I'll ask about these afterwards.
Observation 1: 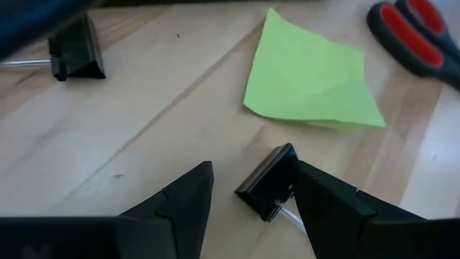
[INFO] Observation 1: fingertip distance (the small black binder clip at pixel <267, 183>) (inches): 0.4
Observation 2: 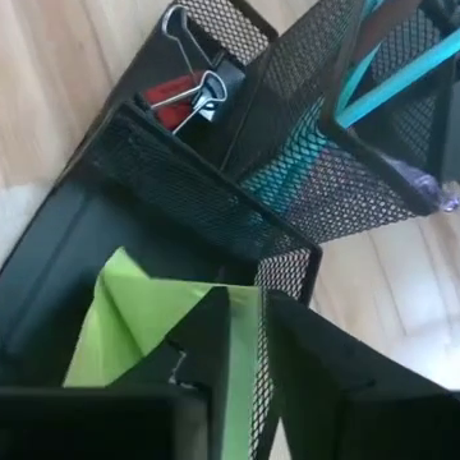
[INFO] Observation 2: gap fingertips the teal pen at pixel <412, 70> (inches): 4.5
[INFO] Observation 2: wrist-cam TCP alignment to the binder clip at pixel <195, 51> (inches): left 0.7, up 2.7
